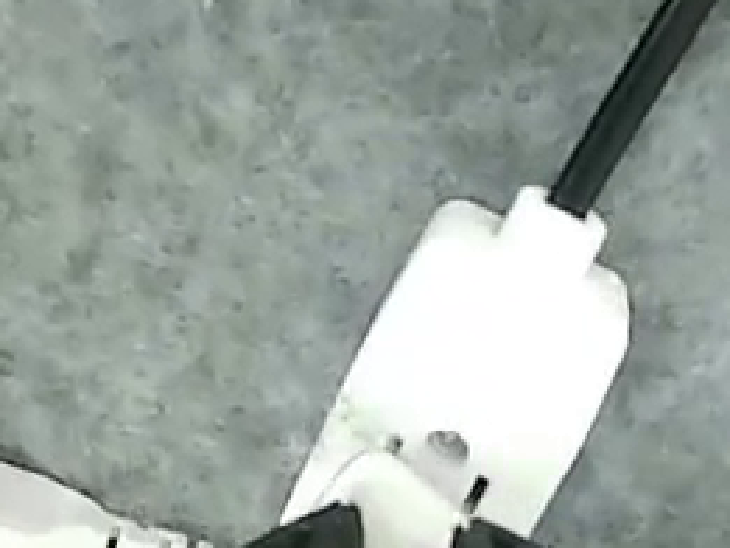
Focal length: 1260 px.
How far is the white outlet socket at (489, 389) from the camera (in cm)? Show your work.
Actual size ≈ 2.9 cm
Edge pixels: (367, 331), (586, 436)
Size in the image = √((586 - 367)² + (436 - 331)²) = 243 px
Depth = focal length · actual size / size in the image = 1260 · 2.9 / 243 = 15.0 cm
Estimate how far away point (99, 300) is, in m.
0.168
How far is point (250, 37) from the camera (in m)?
0.152
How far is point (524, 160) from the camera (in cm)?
15.8
